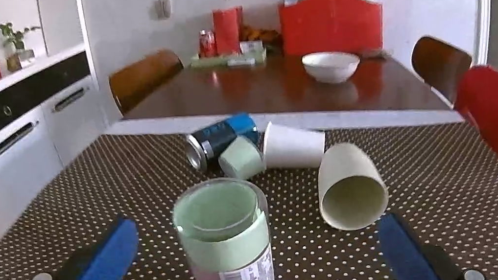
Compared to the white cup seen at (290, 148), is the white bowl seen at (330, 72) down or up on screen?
up
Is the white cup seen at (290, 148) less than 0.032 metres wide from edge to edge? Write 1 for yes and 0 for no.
0
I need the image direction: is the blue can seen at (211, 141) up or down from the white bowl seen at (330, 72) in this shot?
down
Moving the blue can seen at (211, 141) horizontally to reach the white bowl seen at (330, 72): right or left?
right
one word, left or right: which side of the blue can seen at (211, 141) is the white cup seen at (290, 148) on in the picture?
right
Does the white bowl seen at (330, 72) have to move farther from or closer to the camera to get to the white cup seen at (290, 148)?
closer
